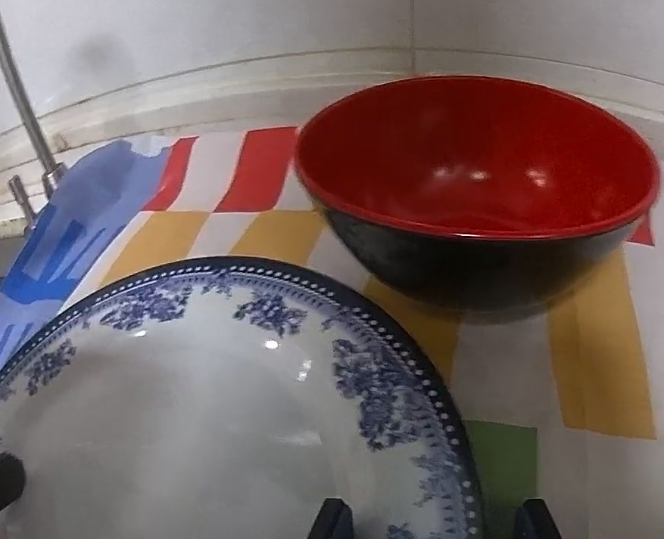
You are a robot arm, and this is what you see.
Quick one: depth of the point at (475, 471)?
It's roughly 4 in from the lens.
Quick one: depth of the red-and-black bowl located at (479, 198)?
It's roughly 7 in from the lens.
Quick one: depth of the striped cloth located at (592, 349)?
It's roughly 5 in from the lens.
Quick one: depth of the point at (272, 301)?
It's roughly 6 in from the lens.
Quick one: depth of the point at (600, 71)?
It's roughly 8 in from the lens.
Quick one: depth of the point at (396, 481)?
It's roughly 4 in from the lens.
